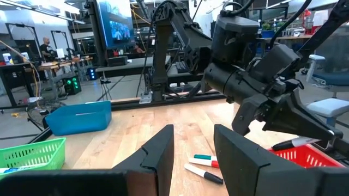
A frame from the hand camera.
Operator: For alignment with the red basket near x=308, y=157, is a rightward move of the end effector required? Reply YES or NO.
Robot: YES
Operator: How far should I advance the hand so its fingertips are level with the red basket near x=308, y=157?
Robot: 16.0 cm
